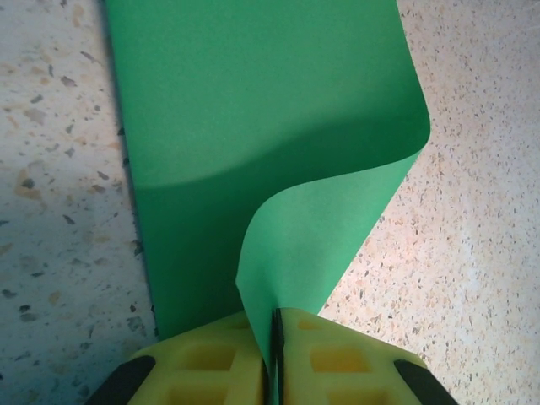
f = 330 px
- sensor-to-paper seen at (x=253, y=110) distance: 0.096 m
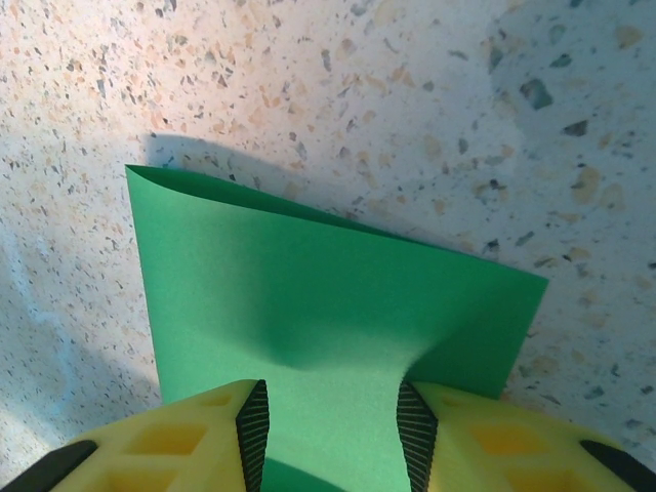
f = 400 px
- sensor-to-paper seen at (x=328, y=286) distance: 0.086 m
